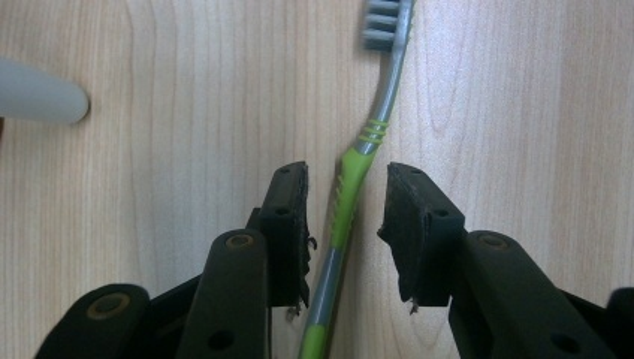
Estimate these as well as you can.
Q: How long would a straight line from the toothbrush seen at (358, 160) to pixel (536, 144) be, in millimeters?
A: That's roughly 71 millimetres.
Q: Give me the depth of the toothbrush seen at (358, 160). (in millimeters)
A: Around 121 millimetres.
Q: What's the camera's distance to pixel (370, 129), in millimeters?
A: Pixel (370, 129) sits about 122 millimetres away.
